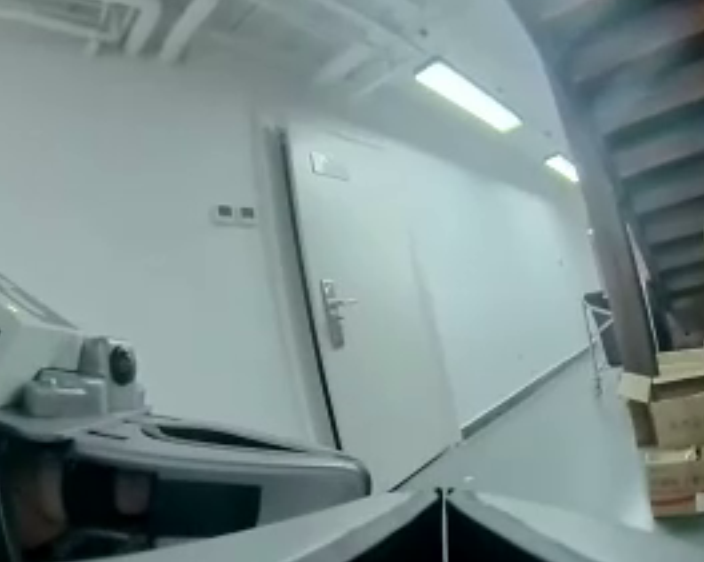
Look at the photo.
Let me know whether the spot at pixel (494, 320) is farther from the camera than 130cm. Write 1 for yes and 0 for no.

1

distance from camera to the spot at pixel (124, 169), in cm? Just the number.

157.0

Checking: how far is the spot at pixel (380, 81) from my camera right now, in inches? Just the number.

90.1

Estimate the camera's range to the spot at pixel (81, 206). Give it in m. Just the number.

1.446

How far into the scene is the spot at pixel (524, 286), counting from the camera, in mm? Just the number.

3409

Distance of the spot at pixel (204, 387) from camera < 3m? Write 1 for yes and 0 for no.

1

